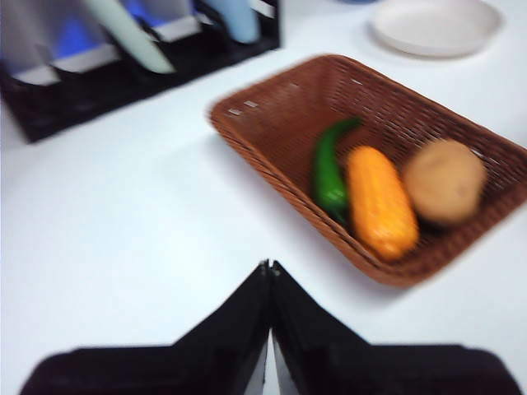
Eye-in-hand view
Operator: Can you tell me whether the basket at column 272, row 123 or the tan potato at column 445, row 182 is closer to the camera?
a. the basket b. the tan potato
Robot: b. the tan potato
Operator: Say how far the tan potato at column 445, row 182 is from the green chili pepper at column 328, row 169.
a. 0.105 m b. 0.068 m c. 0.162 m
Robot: a. 0.105 m
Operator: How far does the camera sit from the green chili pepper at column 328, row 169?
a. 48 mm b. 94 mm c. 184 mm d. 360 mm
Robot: d. 360 mm
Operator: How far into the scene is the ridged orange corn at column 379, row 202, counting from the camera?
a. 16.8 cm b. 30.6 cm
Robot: b. 30.6 cm
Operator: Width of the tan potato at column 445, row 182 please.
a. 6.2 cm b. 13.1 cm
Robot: a. 6.2 cm
